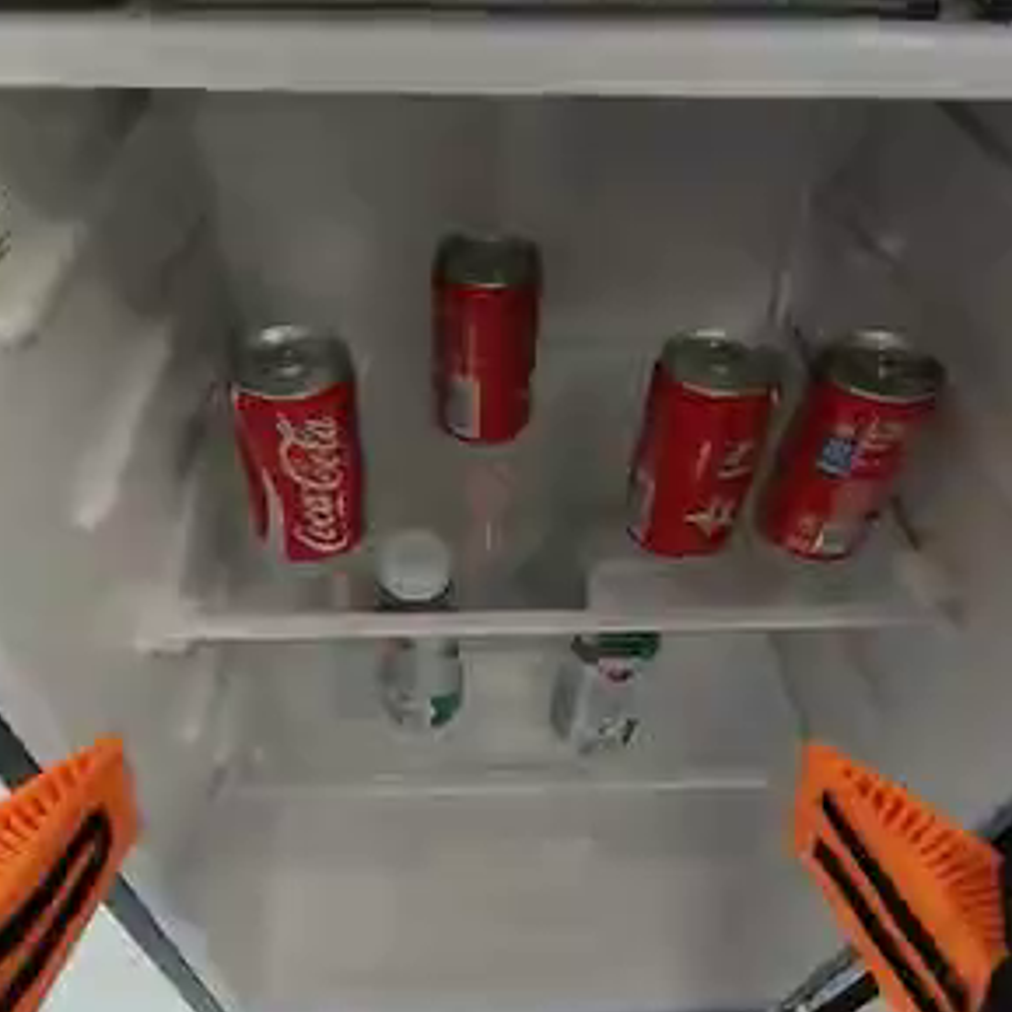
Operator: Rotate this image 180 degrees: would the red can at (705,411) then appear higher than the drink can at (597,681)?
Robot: no
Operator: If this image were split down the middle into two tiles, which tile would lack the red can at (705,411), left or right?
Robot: left
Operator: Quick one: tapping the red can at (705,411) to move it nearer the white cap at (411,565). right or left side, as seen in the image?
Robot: right
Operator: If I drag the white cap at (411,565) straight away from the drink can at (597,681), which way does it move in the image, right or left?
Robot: left
